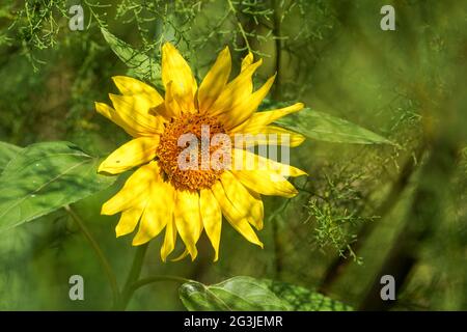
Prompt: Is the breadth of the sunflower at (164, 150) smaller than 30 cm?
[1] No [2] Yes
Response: [2]

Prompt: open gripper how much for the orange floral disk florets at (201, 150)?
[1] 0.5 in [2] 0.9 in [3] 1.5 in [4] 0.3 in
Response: [3]

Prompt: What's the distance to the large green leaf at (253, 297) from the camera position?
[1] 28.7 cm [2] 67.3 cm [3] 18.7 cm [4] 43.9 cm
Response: [2]

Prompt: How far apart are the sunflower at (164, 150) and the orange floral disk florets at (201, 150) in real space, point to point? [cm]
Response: 2.2 cm

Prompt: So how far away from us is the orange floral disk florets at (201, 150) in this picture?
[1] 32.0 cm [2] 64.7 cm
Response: [2]

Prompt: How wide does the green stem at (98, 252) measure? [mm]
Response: 3 mm

